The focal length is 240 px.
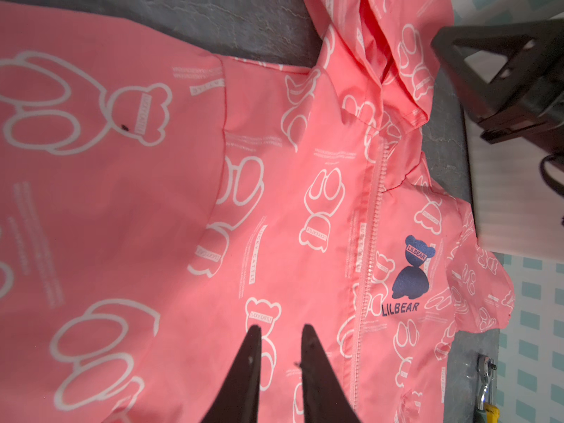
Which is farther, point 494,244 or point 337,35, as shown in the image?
point 494,244

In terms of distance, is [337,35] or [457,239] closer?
[337,35]

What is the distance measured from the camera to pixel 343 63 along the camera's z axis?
0.183 m

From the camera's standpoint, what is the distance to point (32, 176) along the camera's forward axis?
0.315 ft

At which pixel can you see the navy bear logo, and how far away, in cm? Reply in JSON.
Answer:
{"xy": [409, 271], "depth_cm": 26.2}

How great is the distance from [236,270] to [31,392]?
0.314 ft

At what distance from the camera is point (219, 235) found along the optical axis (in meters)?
0.130

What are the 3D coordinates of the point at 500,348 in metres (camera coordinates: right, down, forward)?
(0.523, 0.307, 0.583)

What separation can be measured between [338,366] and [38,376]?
0.667ft

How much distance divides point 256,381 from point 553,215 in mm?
486

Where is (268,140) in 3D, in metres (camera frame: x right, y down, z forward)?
(-0.008, -0.040, 0.140)

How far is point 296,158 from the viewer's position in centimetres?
15.5

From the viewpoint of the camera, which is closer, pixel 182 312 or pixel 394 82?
pixel 182 312

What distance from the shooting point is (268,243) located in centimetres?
16.7

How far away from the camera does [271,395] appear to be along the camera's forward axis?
0.573 feet

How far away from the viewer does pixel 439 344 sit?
31.8 cm

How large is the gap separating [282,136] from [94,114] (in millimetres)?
95

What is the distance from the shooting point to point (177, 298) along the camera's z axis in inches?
4.75
